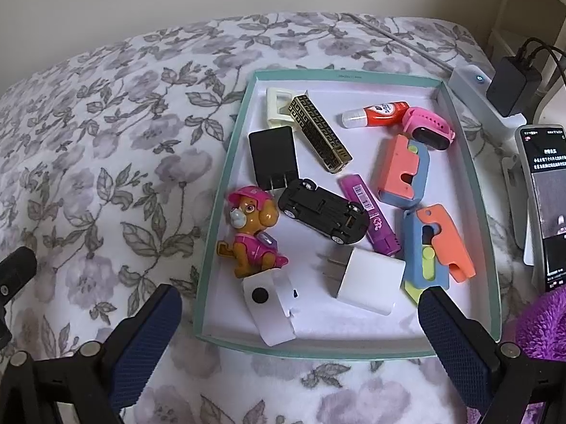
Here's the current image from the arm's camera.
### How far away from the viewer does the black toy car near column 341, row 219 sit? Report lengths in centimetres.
About 22.9 centimetres

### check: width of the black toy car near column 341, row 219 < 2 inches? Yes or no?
Yes

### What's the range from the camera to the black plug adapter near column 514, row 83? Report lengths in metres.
About 0.235 metres

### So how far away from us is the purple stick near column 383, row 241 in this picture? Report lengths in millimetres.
About 230 millimetres

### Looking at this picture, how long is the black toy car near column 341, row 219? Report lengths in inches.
About 2.9 inches

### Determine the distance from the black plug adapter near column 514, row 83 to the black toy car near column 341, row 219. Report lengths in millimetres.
About 243 millimetres

